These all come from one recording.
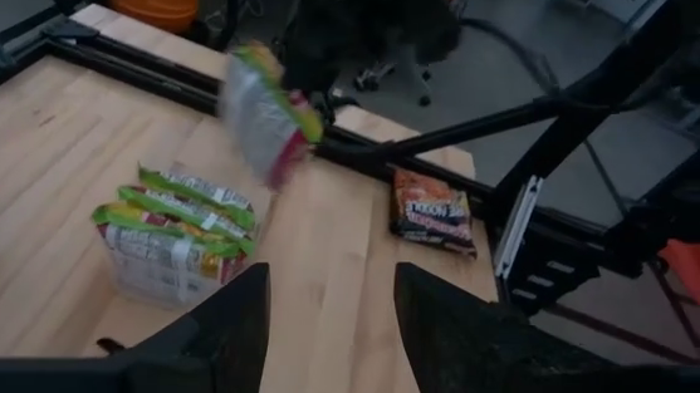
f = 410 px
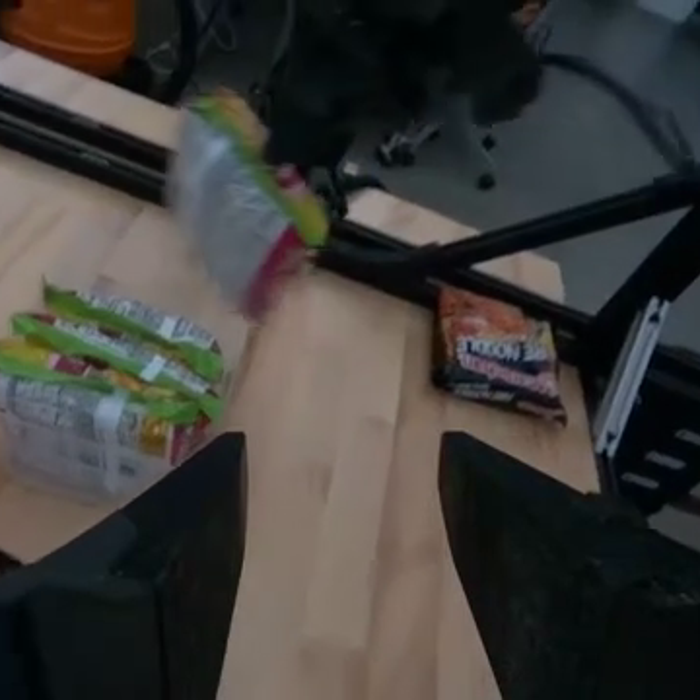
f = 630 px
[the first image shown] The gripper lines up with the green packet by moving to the left.
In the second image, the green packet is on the left.
